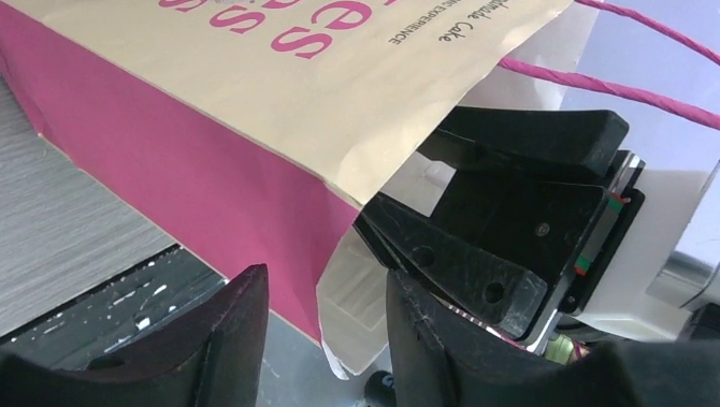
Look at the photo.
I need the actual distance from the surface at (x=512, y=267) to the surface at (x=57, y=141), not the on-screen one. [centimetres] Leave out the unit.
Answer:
26.8
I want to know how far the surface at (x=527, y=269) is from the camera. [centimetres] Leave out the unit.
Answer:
17.3
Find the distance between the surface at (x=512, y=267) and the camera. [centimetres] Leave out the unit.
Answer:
16.2
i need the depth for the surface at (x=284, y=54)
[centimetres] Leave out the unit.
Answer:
15.1
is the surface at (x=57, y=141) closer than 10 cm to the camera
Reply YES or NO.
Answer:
NO.
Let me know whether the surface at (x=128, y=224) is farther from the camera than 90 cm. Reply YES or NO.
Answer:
NO.
